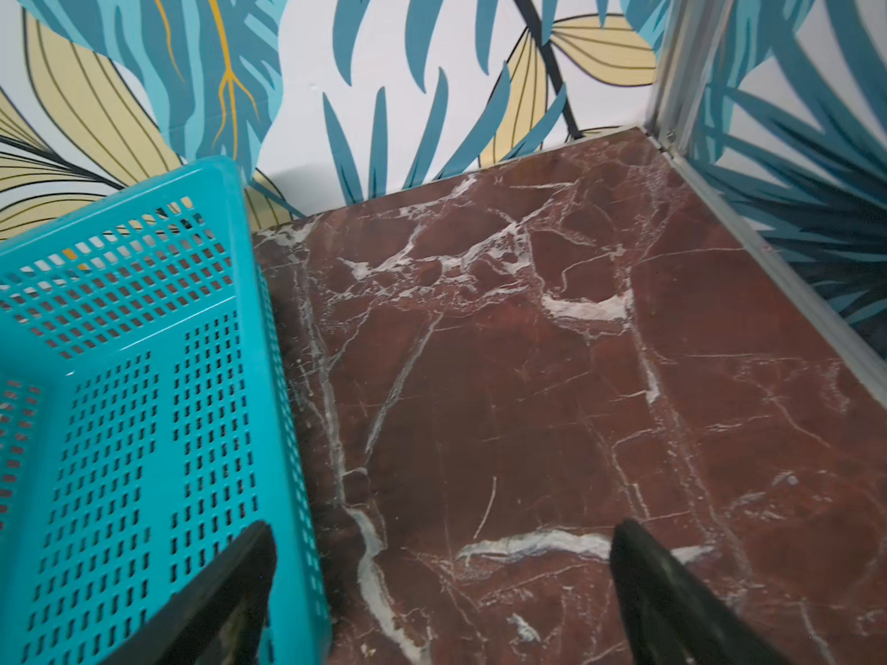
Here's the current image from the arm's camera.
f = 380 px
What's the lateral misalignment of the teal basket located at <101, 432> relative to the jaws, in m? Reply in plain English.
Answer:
With respect to the gripper tips, the lateral displacement of the teal basket located at <101, 432> is 0.272 metres left.
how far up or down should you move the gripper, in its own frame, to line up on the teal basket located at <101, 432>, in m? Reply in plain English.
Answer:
The TCP, moving up or down in the tool frame to center on the teal basket located at <101, 432>, needs to go 0.121 metres down.
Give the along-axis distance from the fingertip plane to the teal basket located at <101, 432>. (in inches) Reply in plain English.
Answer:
The forward offset of the teal basket located at <101, 432> from the gripper's fingertips along the gripper's axis is 6.7 inches.
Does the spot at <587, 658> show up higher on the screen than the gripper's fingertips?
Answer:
No.
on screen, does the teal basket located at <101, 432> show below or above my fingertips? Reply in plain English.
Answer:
In the shot, the teal basket located at <101, 432> is above the fingertips.
